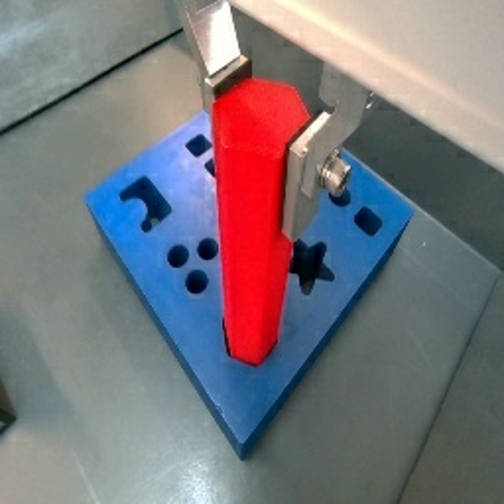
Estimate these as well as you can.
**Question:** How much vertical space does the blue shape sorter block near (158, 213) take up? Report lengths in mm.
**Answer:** I'd say 50 mm.

